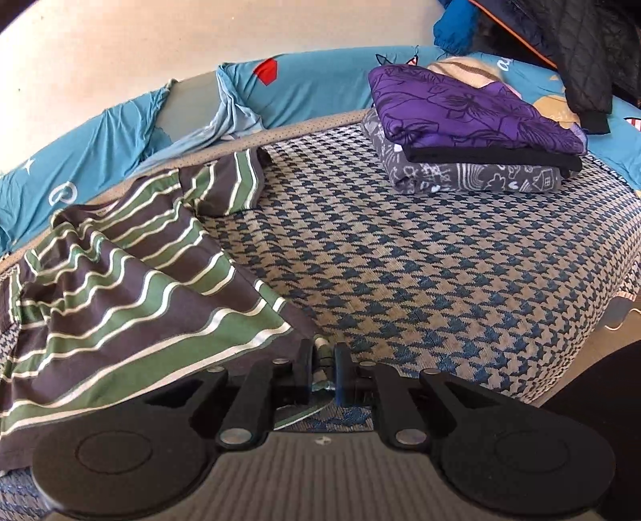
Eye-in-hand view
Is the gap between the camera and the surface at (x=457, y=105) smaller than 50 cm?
yes
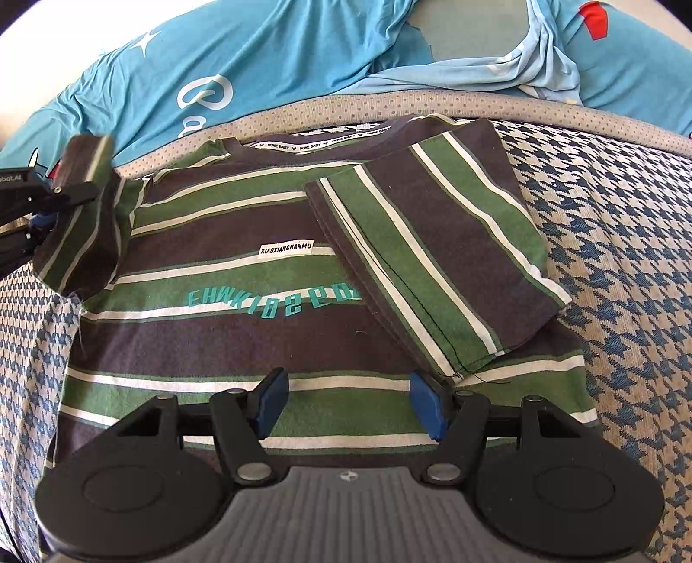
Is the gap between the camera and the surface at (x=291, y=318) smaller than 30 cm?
yes
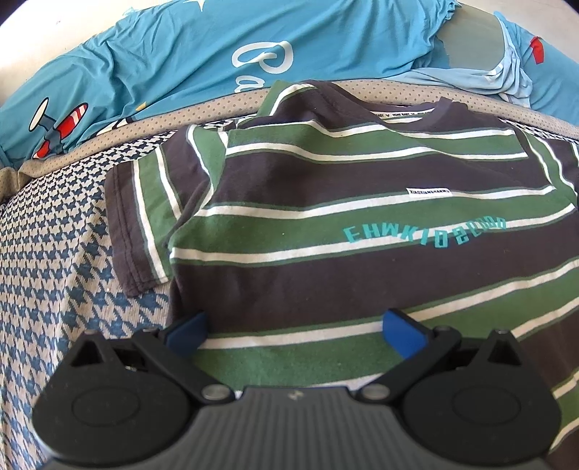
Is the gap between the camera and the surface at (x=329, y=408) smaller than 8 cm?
yes
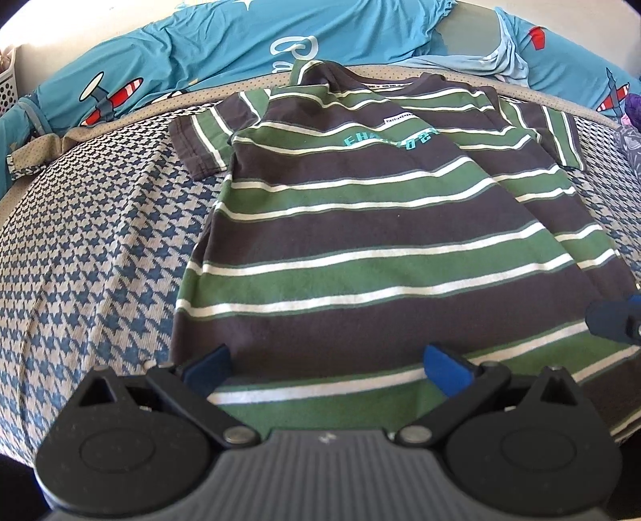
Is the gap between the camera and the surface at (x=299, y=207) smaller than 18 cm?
no
